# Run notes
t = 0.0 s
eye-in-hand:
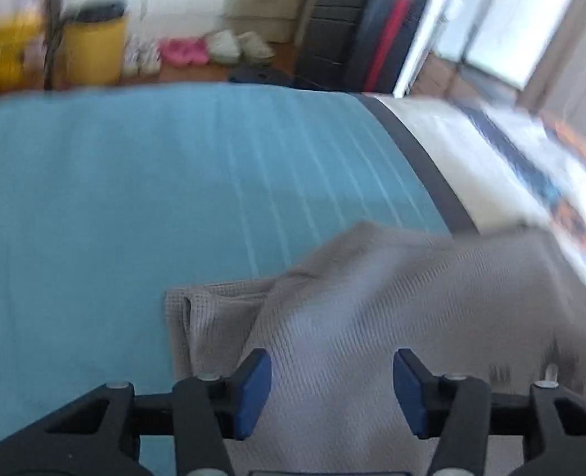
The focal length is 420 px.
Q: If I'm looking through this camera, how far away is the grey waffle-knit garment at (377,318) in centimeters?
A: 21.2 centimetres.
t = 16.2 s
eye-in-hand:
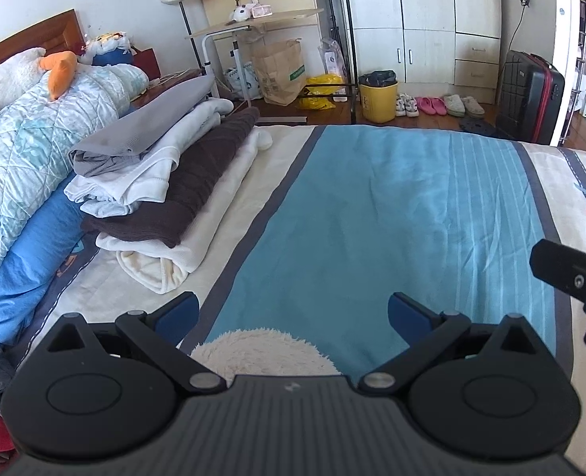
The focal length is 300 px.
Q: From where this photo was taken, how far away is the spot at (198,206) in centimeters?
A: 44.2 centimetres.
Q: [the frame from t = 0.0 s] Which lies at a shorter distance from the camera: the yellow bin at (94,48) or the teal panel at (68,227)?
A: The teal panel.
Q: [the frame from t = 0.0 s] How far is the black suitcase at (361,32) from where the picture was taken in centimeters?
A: 102.3 centimetres.
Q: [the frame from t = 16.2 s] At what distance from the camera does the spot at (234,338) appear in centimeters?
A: 20.9 centimetres.
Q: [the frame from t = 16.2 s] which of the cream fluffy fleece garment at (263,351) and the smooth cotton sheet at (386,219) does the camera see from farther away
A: The smooth cotton sheet.
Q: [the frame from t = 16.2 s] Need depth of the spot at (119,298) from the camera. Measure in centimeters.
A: 44.4 centimetres.
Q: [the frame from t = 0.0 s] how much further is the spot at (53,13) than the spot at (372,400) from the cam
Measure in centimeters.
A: 102.9 centimetres.
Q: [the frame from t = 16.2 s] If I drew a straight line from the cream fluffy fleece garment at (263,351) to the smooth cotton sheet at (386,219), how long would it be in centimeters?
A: 33.3 centimetres.
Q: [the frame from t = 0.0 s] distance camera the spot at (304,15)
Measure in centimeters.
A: 174.9 centimetres.
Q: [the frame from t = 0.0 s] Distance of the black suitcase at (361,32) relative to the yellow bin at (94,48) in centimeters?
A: 81.7 centimetres.
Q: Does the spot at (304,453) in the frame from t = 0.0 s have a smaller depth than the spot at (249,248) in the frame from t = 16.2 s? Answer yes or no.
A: Yes.
